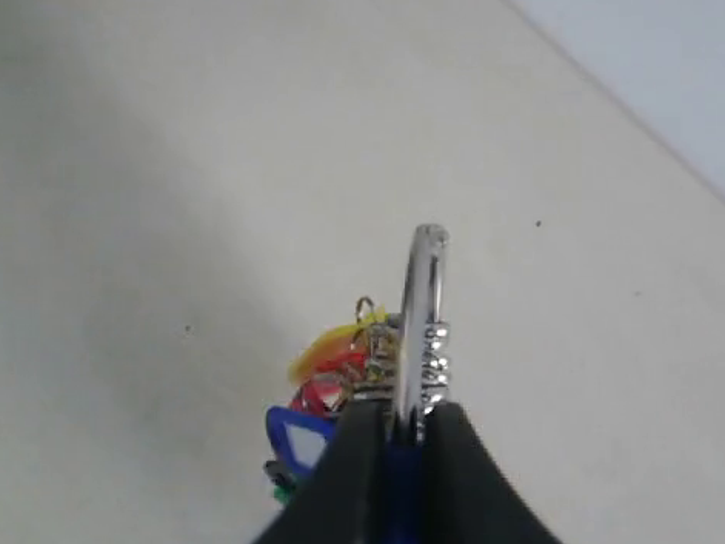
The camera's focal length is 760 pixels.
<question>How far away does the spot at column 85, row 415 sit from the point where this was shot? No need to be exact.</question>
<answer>About 11 inches</answer>
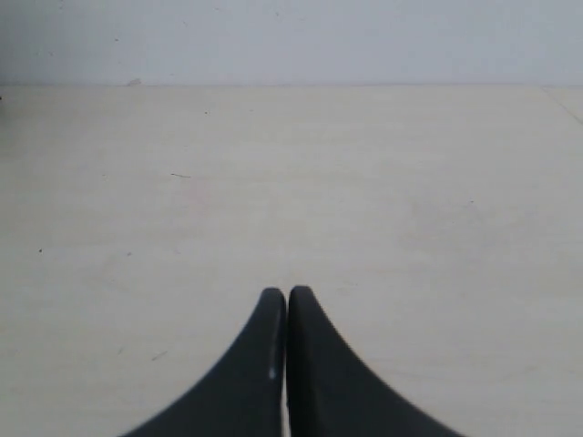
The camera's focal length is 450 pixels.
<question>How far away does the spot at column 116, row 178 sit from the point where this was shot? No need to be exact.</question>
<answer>About 18 inches</answer>
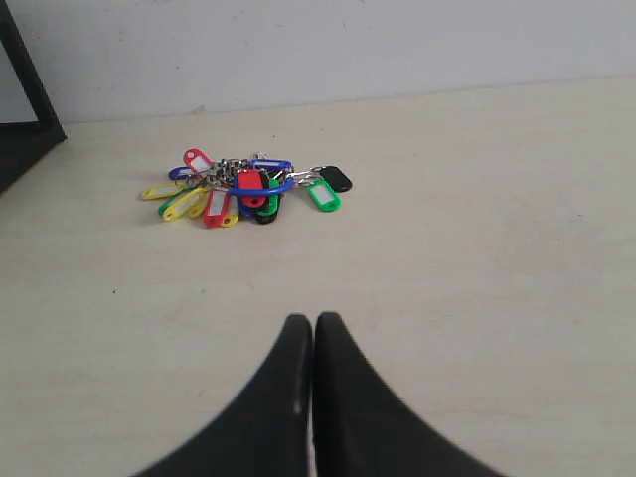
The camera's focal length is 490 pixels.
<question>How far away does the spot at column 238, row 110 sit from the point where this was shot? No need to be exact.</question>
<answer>About 27 inches</answer>
